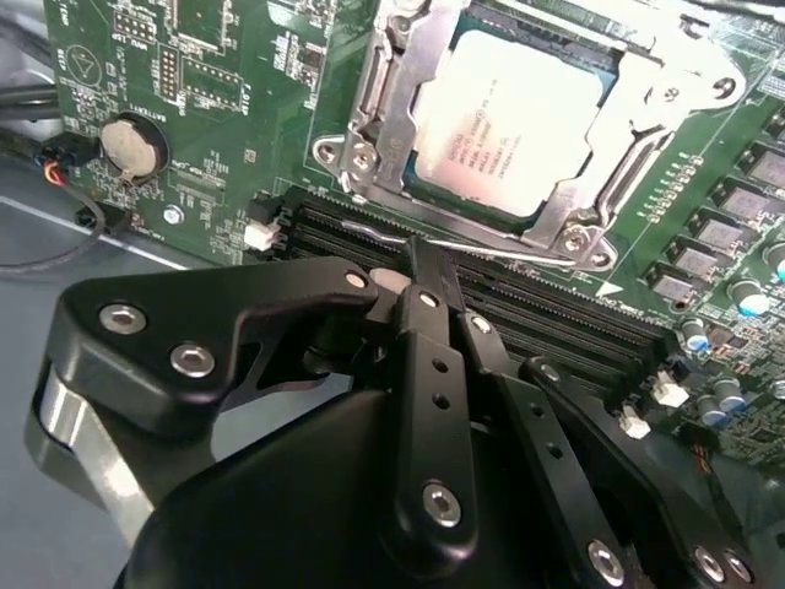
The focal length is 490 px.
- With pixel columns counted from the left edge, is the centre column minus the coin battery near [133, 145]'s column negative or positive?
A) negative B) positive
- B)
- An arrow in the image starts at the cpu and ends at the coin battery near [133, 145]. Ignoring vertical movement, which way does it point, right or left?
A) right B) left
- B)
